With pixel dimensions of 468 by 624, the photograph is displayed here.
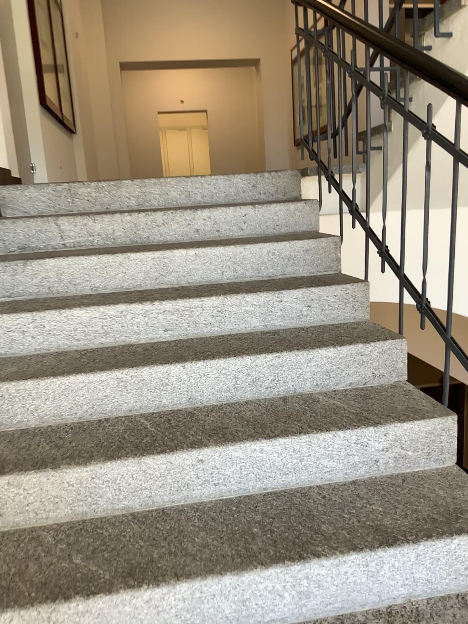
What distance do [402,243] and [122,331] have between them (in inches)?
43.9

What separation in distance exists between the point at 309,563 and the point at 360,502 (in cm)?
26

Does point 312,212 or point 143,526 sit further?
point 312,212

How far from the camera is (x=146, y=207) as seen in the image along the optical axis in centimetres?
260

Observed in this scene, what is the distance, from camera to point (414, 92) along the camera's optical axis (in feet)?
6.78

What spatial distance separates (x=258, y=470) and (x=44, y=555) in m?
0.58

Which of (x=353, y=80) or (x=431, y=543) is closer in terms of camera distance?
(x=431, y=543)

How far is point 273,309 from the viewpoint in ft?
6.57

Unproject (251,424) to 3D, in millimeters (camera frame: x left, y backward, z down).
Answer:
(-54, -1541, 353)

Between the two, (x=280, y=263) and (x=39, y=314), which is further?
(x=280, y=263)

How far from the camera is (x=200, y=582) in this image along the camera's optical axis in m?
1.15

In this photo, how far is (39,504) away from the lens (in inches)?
53.5

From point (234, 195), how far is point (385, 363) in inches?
51.0

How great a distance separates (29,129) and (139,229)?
64.5 inches

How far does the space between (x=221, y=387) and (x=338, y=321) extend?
574 millimetres

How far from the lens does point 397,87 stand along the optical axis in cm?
203

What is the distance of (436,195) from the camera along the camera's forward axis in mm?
2305

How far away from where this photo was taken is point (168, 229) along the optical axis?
95.9 inches

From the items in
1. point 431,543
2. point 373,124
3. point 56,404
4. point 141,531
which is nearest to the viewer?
point 431,543

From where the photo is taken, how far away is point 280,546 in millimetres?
1214

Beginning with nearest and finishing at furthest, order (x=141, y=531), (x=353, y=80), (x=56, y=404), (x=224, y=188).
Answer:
(x=141, y=531) → (x=56, y=404) → (x=353, y=80) → (x=224, y=188)

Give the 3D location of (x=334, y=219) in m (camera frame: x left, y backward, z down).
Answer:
(-0.51, -2.63, -0.44)

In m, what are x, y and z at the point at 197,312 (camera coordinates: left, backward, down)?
(0.13, -1.95, 0.03)
